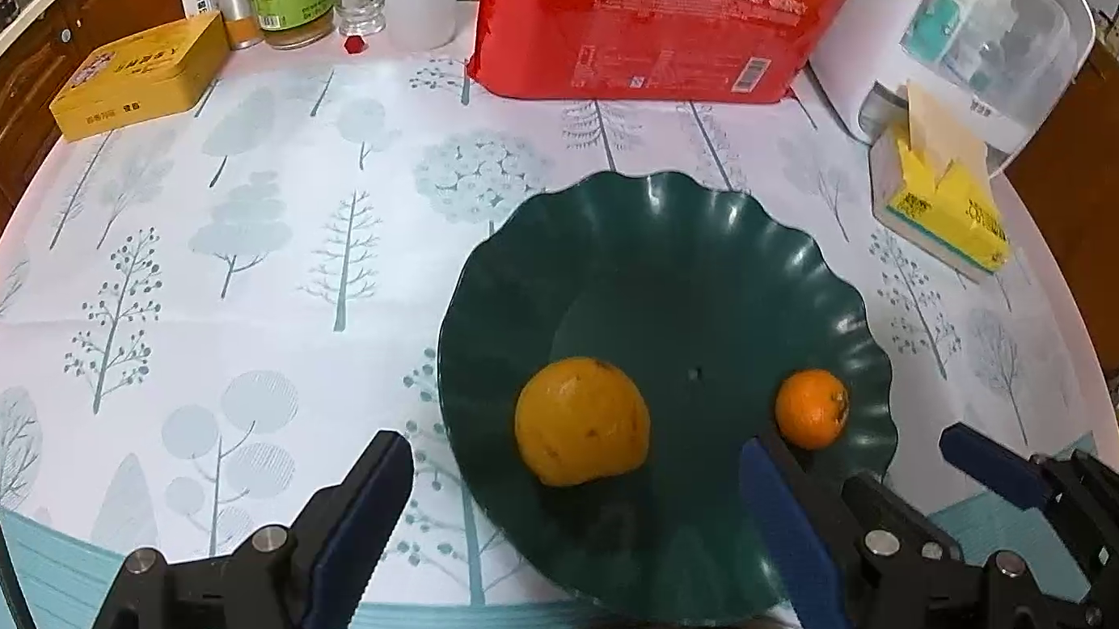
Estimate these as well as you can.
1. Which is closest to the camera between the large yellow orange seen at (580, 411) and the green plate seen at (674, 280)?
large yellow orange
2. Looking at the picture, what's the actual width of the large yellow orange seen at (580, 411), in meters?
0.052
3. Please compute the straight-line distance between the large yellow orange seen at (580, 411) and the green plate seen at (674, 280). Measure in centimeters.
12.1
